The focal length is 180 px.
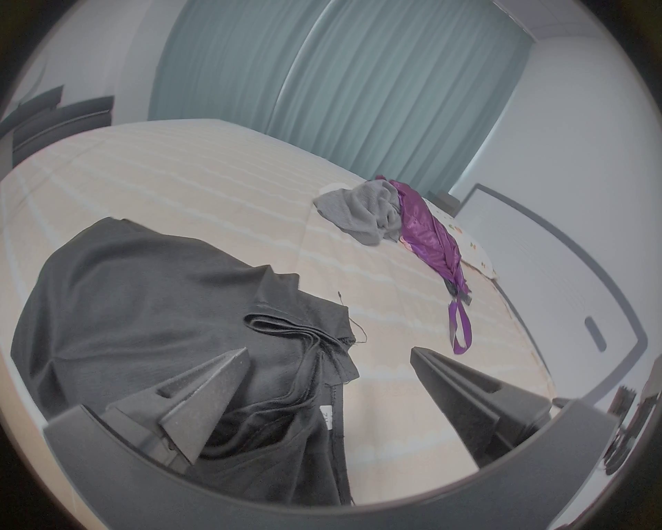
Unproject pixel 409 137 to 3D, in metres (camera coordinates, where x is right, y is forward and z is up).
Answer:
(0.644, 1.206, 1.048)

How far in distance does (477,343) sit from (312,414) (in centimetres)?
37.3

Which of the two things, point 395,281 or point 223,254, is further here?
point 395,281

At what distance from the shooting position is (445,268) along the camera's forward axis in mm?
448

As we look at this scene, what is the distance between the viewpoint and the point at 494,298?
57.7cm

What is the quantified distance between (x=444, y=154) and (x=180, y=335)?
1882 mm

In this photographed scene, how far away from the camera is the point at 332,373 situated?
5.39 inches

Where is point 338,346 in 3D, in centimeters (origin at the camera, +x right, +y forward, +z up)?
(0.7, 15.0, -7.1)

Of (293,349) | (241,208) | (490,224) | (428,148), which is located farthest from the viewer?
(428,148)

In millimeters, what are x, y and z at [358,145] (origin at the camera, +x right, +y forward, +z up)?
(227, 1299, 985)

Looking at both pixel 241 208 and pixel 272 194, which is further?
pixel 272 194

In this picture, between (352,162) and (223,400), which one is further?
(352,162)

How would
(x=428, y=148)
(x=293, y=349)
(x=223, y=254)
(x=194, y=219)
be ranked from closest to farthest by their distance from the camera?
(x=293, y=349)
(x=223, y=254)
(x=194, y=219)
(x=428, y=148)

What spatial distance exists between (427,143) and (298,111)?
1.098 meters

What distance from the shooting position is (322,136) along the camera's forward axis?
1.275 meters

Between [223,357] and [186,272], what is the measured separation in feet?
0.321

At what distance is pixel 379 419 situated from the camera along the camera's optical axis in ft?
0.419

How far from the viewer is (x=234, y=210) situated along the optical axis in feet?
0.815

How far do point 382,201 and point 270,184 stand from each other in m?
0.255

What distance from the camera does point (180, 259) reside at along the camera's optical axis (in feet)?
0.415

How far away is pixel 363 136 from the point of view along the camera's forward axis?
1.248 meters

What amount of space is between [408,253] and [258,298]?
1.329ft

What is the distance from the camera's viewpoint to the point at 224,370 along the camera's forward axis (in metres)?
0.068
